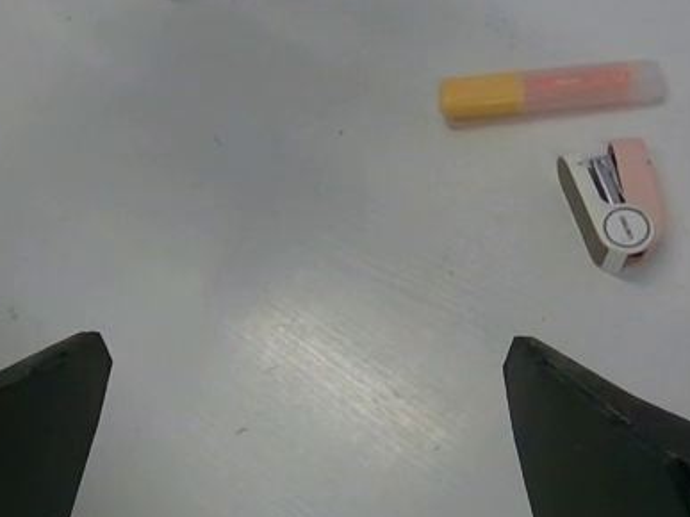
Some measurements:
how much deeper in the frame is the spot at (x=139, y=86) than the spot at (x=262, y=385)
Report lengths in cm. No need to be exact. Leave out the unit. -> 9
Give me the range from the camera to the spot at (x=544, y=2). Report lengths in cm. No need to be exact. Leave out the unit. -> 42
Of the spot at (x=154, y=65) and the spot at (x=189, y=460), which one is farther from the camera? -> spot at (x=154, y=65)
So how far away from us is the spot at (x=450, y=371) in this picture? Report lengths in cm. No need to be exact. Leave out the unit. -> 35
What's the depth to the spot at (x=514, y=120)? Report lengths in cm. No need to be exact. Leave out the unit. -> 39
